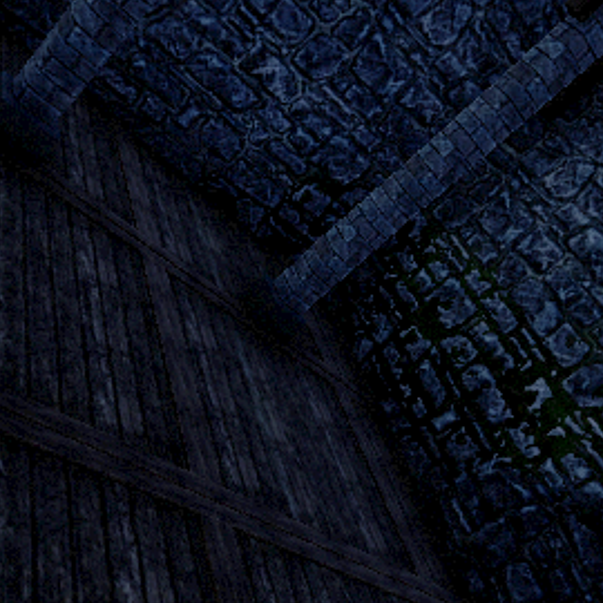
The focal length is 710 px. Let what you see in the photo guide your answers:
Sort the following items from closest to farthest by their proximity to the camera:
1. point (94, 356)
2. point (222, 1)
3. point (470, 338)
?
1. point (94, 356)
2. point (222, 1)
3. point (470, 338)

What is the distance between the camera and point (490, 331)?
358 inches

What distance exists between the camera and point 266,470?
18.6 feet

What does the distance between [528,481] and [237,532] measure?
4207mm

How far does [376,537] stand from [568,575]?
204 cm

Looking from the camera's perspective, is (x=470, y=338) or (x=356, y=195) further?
(x=356, y=195)

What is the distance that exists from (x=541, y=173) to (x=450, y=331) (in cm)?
239

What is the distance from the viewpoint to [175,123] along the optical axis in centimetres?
924

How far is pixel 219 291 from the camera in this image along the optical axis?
756 centimetres

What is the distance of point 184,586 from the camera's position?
3.83 meters

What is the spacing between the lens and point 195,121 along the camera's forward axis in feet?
30.5

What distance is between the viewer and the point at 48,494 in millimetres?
3504

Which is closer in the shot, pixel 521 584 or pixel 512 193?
pixel 521 584

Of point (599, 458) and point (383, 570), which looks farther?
point (599, 458)

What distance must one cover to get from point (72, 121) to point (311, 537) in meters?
4.99

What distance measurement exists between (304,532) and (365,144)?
628cm

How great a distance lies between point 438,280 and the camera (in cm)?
1007

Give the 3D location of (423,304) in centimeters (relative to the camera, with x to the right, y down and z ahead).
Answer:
(164, 11, 1002)

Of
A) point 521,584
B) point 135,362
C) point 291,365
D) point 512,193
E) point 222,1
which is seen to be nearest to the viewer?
point 135,362

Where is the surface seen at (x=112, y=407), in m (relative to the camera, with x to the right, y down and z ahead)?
(-1.24, 0.71, 4.54)

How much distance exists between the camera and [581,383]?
26.2ft

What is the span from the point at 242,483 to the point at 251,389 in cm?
146

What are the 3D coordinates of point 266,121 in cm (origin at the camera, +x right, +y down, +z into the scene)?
(-48, -224, 959)
